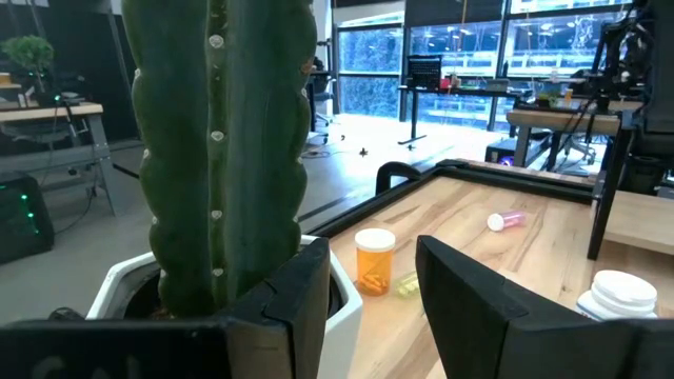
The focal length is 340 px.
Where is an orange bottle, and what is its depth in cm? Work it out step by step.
Position in the image: (375, 240)
Endpoints: (375, 228), (375, 295)
Size in pixels = 295 - 228 = 67 px
True size ~ 7.6 cm
Depth = focal length * true size / size in pixels = 340 * 7.6 / 67 = 38.6 cm
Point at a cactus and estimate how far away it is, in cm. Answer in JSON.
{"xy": [223, 52], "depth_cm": 10.9}
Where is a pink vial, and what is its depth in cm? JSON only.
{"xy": [507, 220], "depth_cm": 57.1}
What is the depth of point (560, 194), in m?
0.664
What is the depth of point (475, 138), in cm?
435.3
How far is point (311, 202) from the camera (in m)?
2.817
